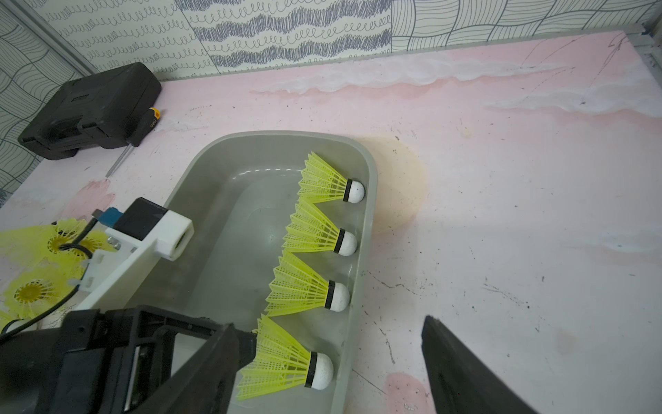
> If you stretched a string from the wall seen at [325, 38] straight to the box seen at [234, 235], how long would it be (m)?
0.395
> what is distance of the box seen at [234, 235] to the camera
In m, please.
0.319
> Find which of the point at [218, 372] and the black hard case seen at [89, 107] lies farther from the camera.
black hard case seen at [89, 107]
